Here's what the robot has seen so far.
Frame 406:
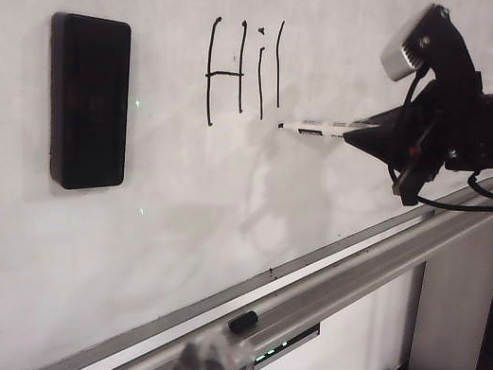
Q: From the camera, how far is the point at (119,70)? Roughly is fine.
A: The camera is 13 inches from the point at (119,70).
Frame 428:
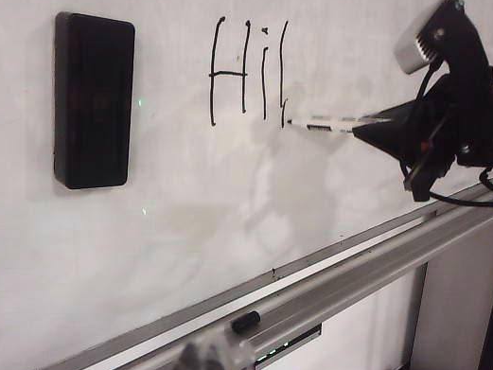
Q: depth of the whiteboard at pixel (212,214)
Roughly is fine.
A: The depth is 18 inches.
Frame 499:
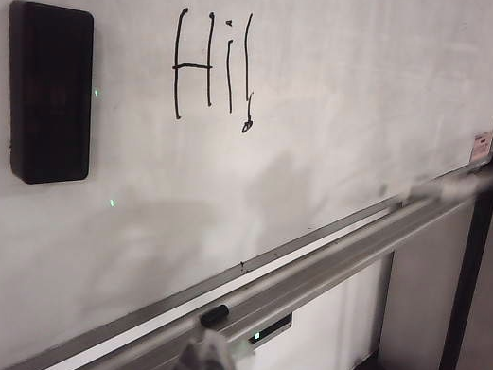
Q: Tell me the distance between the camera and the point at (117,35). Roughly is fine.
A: It's about 14 inches away.
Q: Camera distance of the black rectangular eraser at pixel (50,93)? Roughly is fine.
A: That's 12 inches.
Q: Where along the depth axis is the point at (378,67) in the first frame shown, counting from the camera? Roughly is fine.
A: Approximately 22 inches.
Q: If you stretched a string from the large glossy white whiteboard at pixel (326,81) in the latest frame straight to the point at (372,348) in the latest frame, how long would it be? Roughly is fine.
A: It comes to 53 inches.
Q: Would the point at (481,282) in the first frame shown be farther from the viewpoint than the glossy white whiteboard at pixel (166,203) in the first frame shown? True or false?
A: True
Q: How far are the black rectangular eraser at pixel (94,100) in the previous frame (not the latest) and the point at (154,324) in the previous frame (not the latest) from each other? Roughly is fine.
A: Roughly 10 inches in a straight line.
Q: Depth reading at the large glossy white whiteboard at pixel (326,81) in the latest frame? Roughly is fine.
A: 22 inches from the camera.
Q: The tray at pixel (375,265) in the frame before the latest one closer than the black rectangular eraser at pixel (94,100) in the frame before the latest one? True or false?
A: False
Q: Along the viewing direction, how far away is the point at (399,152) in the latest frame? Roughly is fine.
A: 29 inches or so.
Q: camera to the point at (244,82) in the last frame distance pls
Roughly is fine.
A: 18 inches or so.
